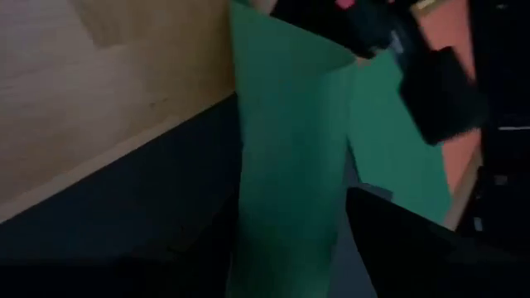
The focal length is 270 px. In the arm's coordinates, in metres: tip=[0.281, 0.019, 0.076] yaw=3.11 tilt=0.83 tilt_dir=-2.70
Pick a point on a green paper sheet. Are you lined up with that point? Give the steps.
Green paper sheet: at (400, 164)
Going straight down, the gripper lands at: (194, 182)
Gap right in the image ≈ 0.277 m
Gap up in the image ≈ 0.001 m
Image right, in the arm's axes = (cos(yaw), sin(yaw)) = (cos(3.11), sin(3.11)) = (-1.000, 0.032)
Image up, in the arm's axes = (-sin(yaw), cos(yaw)) = (-0.032, -1.000)
Move = gap right × image right + gap up × image up = 0.277 × (-1.000, 0.032) + 0.001 × (-0.032, -1.000) = (-0.277, 0.008) m
Target = tip + move = (0.281, 0.019) + (-0.277, 0.008) = (0.004, 0.027) m
Length of the move = √((-0.277)² + 0.008²) = 0.277 m
Lined up (within 0.02 m)? 0.277 ≥ 0.02, so no
